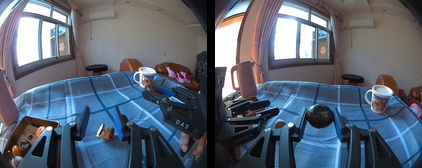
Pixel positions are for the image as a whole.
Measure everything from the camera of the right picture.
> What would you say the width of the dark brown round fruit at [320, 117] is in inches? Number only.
1.5
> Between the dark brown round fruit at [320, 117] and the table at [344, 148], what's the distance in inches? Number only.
4.8
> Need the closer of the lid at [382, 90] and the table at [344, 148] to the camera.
table
